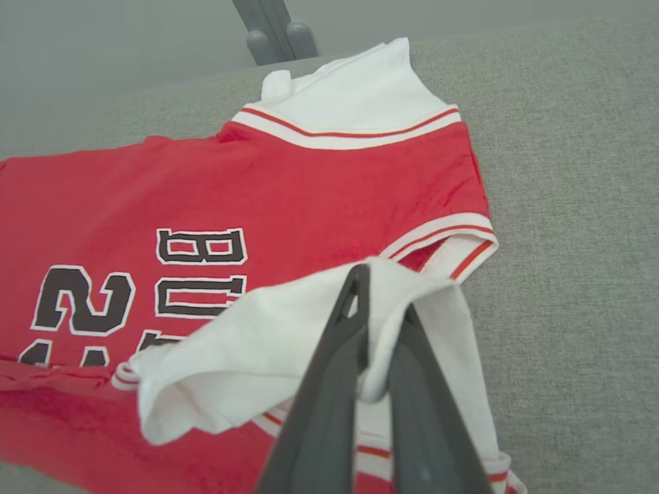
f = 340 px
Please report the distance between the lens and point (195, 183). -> ~23.7 cm.
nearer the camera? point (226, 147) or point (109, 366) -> Point (109, 366).
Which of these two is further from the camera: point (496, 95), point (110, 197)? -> Point (110, 197).
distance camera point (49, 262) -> ~25.2 cm.
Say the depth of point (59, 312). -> ~23.0 cm.
